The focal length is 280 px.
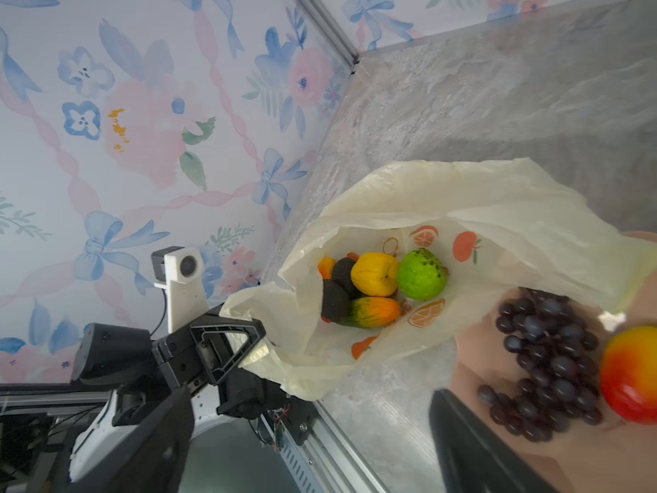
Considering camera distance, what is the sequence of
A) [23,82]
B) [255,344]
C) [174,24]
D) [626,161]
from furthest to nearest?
[174,24]
[23,82]
[626,161]
[255,344]

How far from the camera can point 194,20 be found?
543 millimetres

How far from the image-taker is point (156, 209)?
1.934 ft

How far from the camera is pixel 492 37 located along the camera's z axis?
0.503m

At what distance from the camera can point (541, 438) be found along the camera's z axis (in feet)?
0.928

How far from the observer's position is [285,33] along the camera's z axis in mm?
670

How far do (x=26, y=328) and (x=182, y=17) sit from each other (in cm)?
65.7

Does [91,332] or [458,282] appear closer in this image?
[91,332]

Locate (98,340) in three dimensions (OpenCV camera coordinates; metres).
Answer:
(-0.248, 0.095, 0.283)

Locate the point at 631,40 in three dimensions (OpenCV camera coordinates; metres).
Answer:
(0.380, -0.242, 0.375)

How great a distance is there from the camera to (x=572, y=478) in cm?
27.5

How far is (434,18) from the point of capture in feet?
1.907

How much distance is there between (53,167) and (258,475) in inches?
26.47

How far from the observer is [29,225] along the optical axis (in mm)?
464

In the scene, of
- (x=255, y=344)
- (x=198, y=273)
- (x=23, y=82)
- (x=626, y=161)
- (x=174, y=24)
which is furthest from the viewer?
(x=174, y=24)

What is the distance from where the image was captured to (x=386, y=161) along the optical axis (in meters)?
0.580

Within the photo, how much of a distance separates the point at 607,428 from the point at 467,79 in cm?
49.9

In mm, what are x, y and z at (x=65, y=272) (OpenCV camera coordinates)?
(-527, 49, 520)

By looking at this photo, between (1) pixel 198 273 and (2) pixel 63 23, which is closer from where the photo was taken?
(1) pixel 198 273

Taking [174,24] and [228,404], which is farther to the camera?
[174,24]

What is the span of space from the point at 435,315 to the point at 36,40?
714mm

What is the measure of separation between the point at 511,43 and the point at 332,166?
0.385m

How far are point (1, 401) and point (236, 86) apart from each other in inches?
30.52
